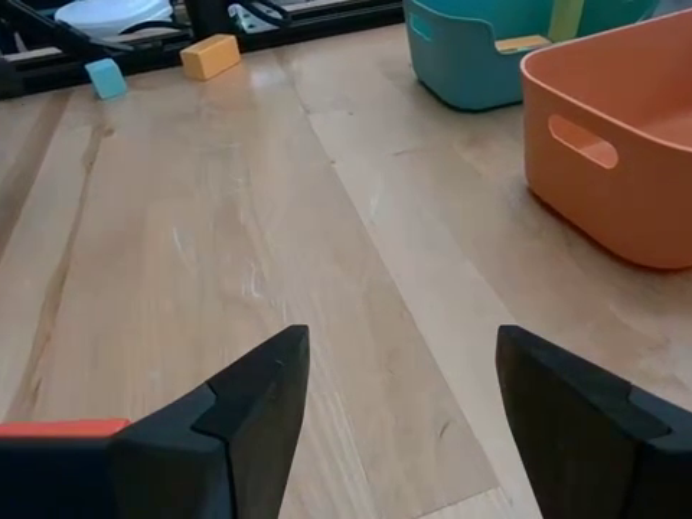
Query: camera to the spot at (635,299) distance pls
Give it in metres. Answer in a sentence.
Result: The z-distance from the camera to the spot at (635,299) is 0.232m.
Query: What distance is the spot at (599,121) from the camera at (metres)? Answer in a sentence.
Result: From the look of it, the spot at (599,121) is 0.214m from the camera.
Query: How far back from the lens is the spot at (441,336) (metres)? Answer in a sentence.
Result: The scene depth at the spot at (441,336) is 0.228m.
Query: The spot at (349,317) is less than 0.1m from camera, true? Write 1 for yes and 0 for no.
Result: 0
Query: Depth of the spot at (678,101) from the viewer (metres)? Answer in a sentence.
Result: The depth of the spot at (678,101) is 0.340m.
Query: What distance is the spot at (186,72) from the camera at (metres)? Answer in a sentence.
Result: The scene depth at the spot at (186,72) is 0.528m.
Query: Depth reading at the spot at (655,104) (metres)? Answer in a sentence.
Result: The camera sees the spot at (655,104) at a depth of 0.338m.
